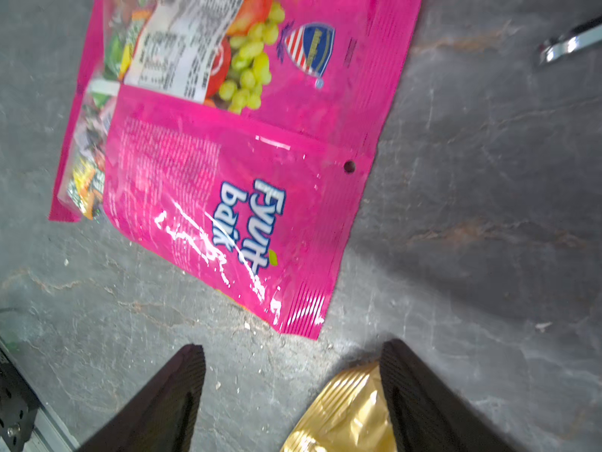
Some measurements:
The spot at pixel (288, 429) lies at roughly 182 mm from the camera.
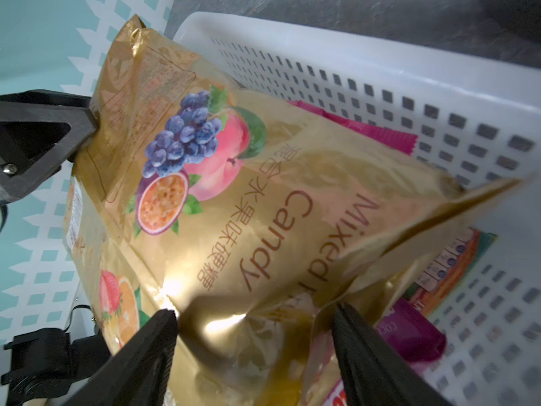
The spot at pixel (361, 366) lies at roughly 78 mm from the camera.
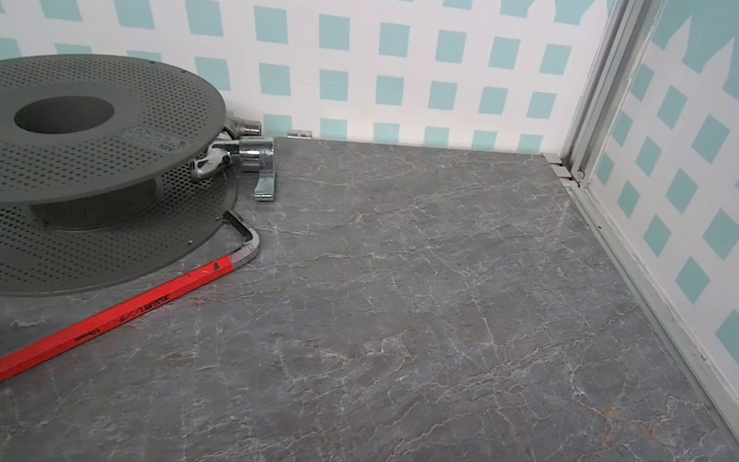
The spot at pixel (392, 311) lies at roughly 302 mm from the camera.
